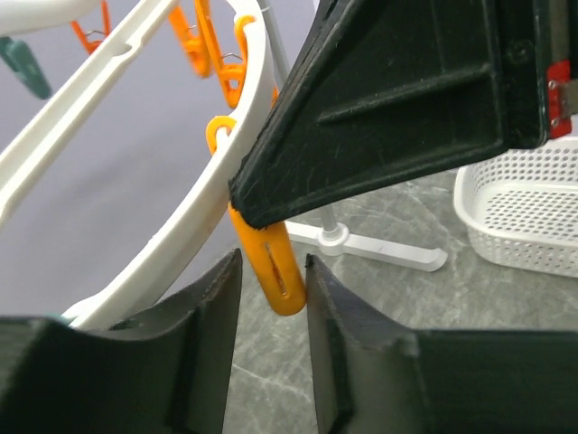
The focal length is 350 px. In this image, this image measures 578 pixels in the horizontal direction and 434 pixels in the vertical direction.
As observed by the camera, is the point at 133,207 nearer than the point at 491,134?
No

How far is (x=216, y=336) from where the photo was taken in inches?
3.78

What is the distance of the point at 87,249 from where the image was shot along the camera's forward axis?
0.52m

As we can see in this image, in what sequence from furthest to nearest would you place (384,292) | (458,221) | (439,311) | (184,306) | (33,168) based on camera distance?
(458,221), (384,292), (439,311), (33,168), (184,306)

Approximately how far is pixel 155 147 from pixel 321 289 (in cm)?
52.5

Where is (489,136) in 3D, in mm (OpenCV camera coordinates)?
(59, -24, 102)

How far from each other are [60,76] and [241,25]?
38.6 centimetres

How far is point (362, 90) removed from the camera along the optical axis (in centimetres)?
10.1

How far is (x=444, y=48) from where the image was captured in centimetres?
10.1

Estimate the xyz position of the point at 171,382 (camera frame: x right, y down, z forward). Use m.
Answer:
(-0.020, 0.029, 0.062)

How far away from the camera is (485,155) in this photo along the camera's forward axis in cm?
10.2

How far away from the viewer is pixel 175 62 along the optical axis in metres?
0.54

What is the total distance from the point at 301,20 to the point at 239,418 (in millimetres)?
696

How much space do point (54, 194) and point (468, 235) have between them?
24.38 inches

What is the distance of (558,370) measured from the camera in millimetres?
31

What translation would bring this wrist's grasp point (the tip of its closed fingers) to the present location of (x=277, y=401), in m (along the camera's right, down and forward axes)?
(-0.007, 0.217, 0.302)

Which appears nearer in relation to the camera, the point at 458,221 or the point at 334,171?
the point at 334,171

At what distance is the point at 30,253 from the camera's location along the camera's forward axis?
1.544ft

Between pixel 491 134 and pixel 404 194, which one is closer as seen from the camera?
pixel 491 134

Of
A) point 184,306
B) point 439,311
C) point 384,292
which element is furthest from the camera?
point 384,292

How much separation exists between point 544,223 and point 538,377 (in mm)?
634

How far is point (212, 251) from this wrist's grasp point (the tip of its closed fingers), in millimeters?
557

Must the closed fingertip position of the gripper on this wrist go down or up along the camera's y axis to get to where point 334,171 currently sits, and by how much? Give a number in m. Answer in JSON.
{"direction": "up", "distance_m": 0.032}

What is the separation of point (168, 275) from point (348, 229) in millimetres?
535

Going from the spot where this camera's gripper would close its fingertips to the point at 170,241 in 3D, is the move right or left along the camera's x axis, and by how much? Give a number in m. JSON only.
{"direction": "left", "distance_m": 0.028}

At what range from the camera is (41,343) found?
0.03 m

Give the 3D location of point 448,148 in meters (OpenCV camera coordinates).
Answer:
(0.049, -0.021, 0.107)
